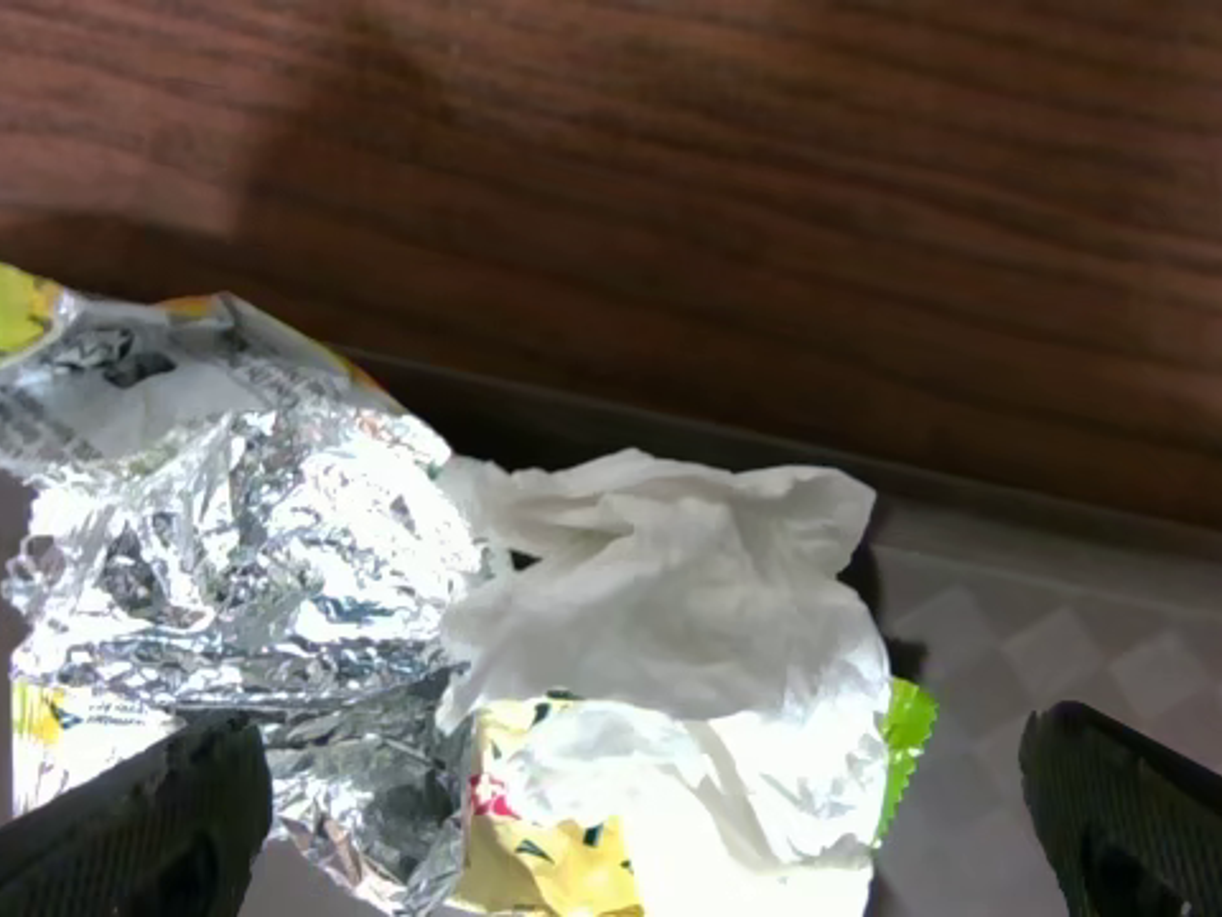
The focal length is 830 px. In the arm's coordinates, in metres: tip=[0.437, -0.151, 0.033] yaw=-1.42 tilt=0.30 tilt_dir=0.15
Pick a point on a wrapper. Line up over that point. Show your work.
Wrapper: pixel (253, 556)
Going straight down, the gripper lands at: (633, 717)
Offset right in the image ≈ -0.046 m
Offset up in the image ≈ 0.021 m
Image right, in the arm's axes = (cos(yaw), sin(yaw)) = (cos(-1.42), sin(-1.42)) = (0.150, -0.989)
Image up, in the arm's axes = (-sin(yaw), cos(yaw)) = (0.989, 0.150)
Move = offset right × image right + offset up × image up = -0.046 × (0.150, -0.989) + 0.021 × (0.989, 0.150) = (0.014, 0.049) m
Goal = tip + move = (0.437, -0.151) + (0.014, 0.049) = (0.451, -0.102) m
Length of the move = √(0.014² + 0.049²) = 0.051 m
Lined up before the move (within 0.02 m)? 0.051 ≥ 0.02, so no
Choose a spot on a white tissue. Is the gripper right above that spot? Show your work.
White tissue: pixel (681, 612)
Going straight down, the gripper lands at: (633, 717)
Offset right in the image ≈ 0.005 m
Offset up in the image ≈ 0.015 m
Image right, in the arm's axes = (cos(yaw), sin(yaw)) = (cos(-1.42), sin(-1.42)) = (0.150, -0.989)
Image up, in the arm's axes = (-sin(yaw), cos(yaw)) = (0.989, 0.150)
Move = offset right × image right + offset up × image up = 0.005 × (0.150, -0.989) + 0.015 × (0.989, 0.150) = (0.016, -0.003) m
Goal = tip + move = (0.437, -0.151) + (0.016, -0.003) = (0.453, -0.154) m
Length of the move = √(0.016² + (-0.003)²) = 0.016 m
Lined up (within 0.02 m)? 0.016 < 0.02, so yes
